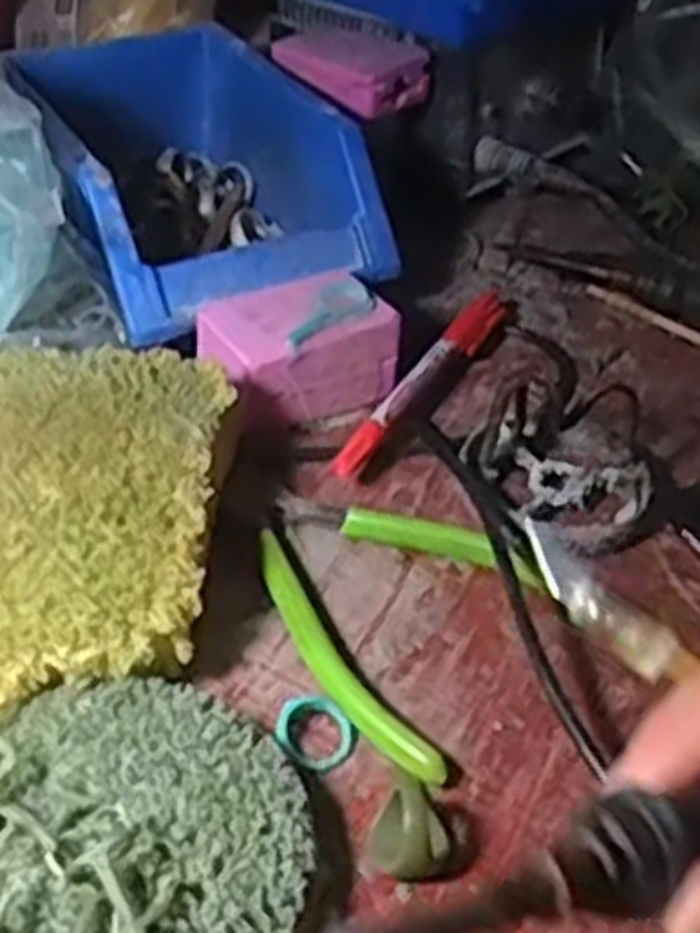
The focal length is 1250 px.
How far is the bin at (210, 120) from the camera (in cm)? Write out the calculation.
Endpoints: (68, 209), (359, 127)
Real size ≈ 13.5 cm
Size in pixels = √((359 − 68)² + (209 − 127)²) = 302 px
Distance = focal length × real size ÷ size in pixels = 1250 × 13.5 ÷ 302 = 55.9 cm
